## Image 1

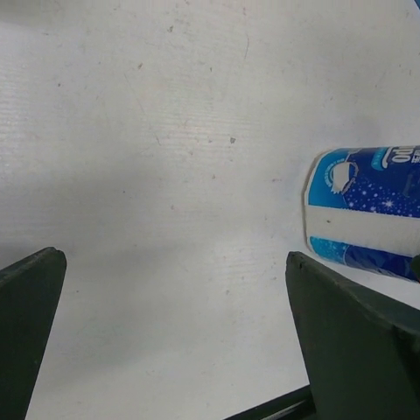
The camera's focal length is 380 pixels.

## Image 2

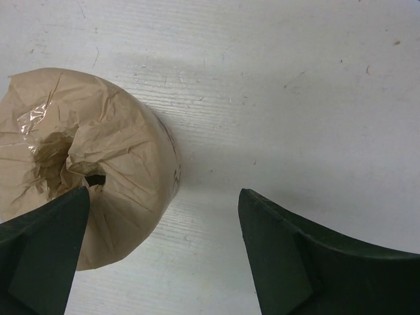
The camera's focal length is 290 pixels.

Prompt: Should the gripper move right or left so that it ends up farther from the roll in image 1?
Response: left

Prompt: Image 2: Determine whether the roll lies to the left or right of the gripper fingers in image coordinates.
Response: left

